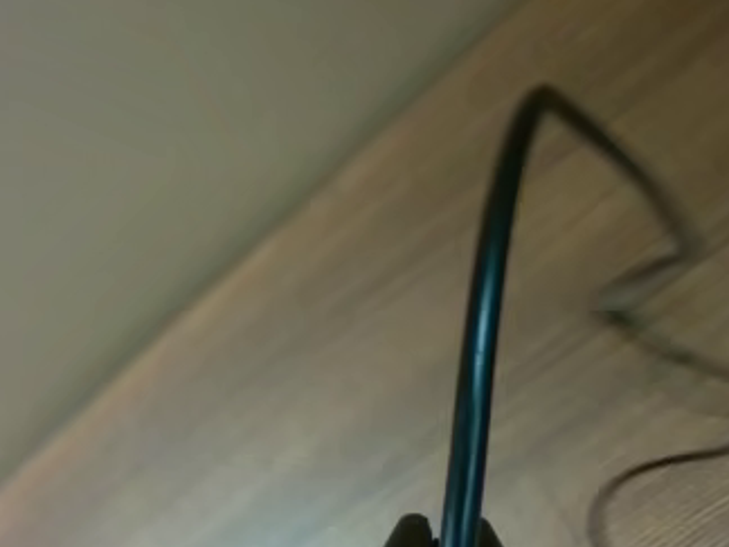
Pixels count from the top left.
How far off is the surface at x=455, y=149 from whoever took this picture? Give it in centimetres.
Roughly 54.8 cm from the viewpoint.
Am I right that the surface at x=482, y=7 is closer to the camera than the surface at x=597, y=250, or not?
no
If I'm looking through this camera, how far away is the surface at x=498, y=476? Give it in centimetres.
Estimated at 45.7 cm.
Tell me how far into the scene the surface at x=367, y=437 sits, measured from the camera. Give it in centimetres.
51.8 cm or so.
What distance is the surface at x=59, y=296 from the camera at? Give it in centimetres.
Depth: 59.3 cm.
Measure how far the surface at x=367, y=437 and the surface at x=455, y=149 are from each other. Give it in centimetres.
Estimated: 22.1 cm.
